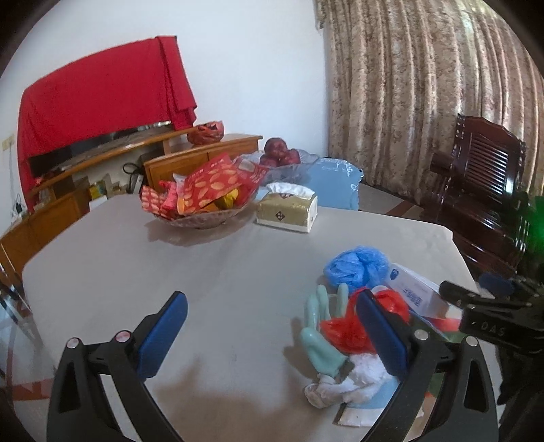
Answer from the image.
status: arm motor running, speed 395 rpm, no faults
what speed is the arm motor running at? 395 rpm
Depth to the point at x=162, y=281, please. around 319 mm
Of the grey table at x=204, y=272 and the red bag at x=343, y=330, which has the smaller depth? the red bag
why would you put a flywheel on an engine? it stores rotational energy so the engine turns more smoothly between power strokes.
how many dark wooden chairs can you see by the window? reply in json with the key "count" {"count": 1}
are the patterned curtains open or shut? drawn shut
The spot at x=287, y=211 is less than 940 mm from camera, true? yes
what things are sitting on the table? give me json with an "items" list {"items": ["basket with red cloth", "clear bowl of dark red round things", "beige box", "blue crumpled bundle", "red crumpled bundle", "white crumpled bundle", "white box"]}
